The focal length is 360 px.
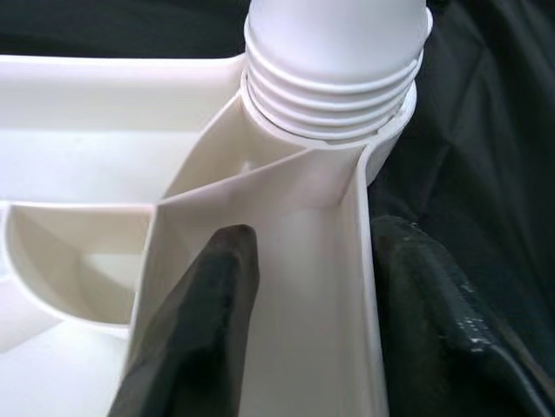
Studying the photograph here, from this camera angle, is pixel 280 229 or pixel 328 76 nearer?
pixel 328 76

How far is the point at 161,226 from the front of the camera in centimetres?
9.9

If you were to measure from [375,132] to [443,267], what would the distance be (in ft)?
0.14

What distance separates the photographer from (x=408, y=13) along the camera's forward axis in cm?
7.8

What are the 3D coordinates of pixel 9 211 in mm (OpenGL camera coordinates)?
(-79, -1, -104)

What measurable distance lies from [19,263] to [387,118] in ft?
0.36

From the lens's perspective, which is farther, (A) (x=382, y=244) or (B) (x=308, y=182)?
(B) (x=308, y=182)

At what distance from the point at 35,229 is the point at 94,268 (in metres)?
0.02

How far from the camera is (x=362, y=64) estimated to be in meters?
0.08

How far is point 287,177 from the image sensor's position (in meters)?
0.10

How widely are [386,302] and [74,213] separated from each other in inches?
3.61

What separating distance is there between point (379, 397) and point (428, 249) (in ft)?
0.10

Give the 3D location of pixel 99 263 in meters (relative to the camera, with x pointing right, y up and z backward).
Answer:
(-0.062, -0.019, -0.125)

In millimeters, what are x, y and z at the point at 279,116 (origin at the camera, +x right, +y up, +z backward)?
(0, 24, -92)

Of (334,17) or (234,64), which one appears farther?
(234,64)

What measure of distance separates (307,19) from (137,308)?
0.08m

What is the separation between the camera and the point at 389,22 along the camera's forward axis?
0.08m

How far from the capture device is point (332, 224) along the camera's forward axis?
0.12 meters

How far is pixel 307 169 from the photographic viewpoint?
103 mm

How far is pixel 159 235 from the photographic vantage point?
0.10 metres

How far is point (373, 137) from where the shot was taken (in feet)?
0.31
